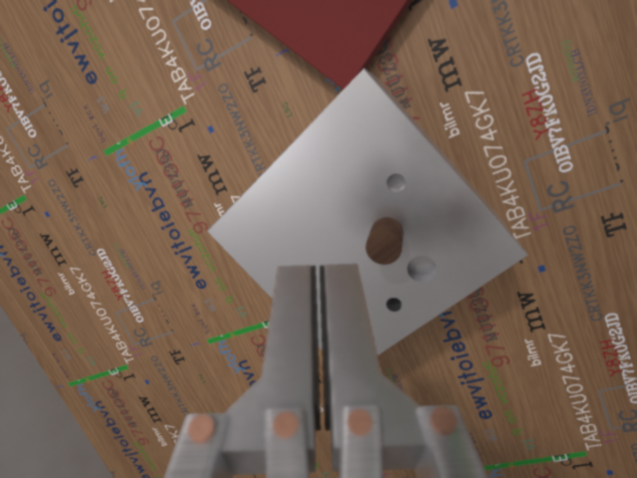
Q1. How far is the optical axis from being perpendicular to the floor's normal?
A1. 68 deg

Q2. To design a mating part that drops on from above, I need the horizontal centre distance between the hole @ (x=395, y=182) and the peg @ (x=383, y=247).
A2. 26 mm

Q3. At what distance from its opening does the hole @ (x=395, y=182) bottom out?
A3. 7 mm

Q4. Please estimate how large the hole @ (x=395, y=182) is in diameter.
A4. 9 mm

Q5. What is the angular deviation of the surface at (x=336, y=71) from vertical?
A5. 90 deg

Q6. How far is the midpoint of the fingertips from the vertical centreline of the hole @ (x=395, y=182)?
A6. 18 mm

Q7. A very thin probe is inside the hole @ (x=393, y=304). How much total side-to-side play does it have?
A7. 8 mm

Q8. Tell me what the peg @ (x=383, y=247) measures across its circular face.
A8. 16 mm

